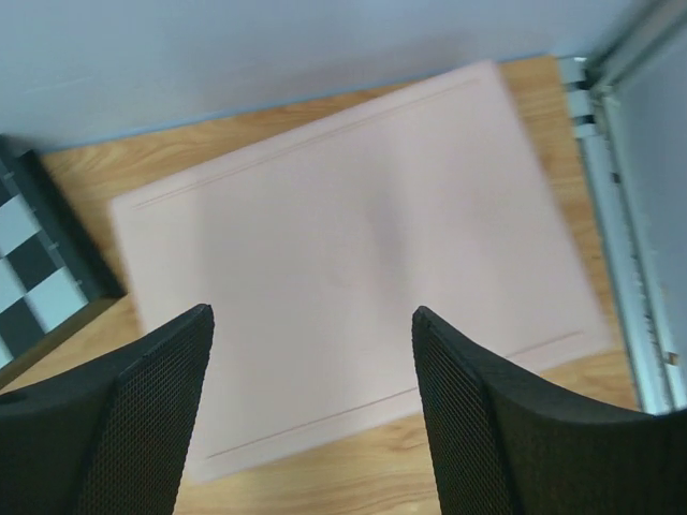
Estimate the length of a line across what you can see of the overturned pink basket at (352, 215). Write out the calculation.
Real size ≈ 18.8 cm
Edges: (302, 126), (403, 416)
Size in pixels = √((403 - 302)² + (416 - 126)²) = 307 px
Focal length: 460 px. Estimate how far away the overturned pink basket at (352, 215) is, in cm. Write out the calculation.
Depth = focal length × real size / size in pixels = 460 × 18.8 / 307 = 28.2 cm
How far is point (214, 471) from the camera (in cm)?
27.3
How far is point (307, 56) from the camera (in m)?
0.325
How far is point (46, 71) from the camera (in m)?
0.297
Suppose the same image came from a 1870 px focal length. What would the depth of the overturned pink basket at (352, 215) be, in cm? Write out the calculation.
Depth = focal length × real size / size in pixels = 1870 × 18.8 / 307 = 114.5 cm
